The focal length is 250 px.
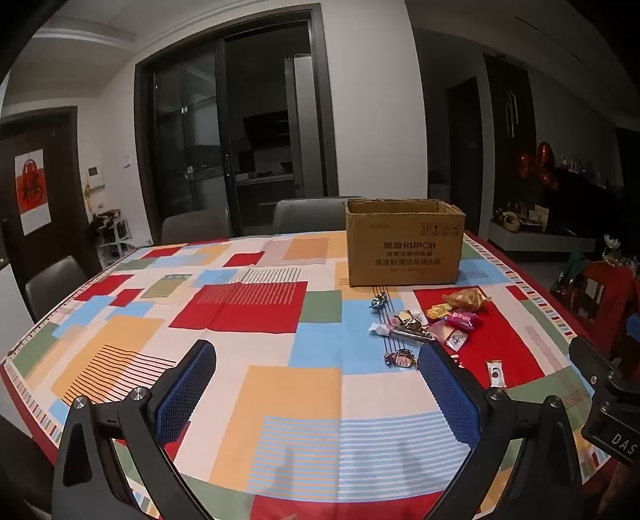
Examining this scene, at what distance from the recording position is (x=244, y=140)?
123.69 inches

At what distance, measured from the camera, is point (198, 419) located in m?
0.232

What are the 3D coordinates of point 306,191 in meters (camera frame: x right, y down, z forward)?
(-0.078, -0.590, 1.741)

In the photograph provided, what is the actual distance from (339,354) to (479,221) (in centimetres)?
295.4

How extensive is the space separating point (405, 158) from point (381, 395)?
1.479 meters

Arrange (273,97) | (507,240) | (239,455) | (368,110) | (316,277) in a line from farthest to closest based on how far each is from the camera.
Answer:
(273,97) > (507,240) > (368,110) > (316,277) > (239,455)

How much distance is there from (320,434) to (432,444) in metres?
0.120

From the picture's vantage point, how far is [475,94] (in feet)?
6.020

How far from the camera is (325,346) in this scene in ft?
1.132

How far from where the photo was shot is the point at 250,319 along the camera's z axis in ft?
1.374

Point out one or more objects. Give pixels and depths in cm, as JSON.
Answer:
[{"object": "patchwork tablecloth", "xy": [256, 304], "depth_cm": 46.2}]

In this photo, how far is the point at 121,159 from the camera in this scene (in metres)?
1.434

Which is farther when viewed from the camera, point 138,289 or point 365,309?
point 138,289

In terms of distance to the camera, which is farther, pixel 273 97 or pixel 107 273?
pixel 273 97

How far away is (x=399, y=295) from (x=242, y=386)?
32.1cm

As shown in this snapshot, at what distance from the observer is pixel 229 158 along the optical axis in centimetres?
152.4

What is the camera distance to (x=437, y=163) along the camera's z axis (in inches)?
122.47

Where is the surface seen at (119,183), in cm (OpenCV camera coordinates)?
(-173.0, -77.6, 152.8)
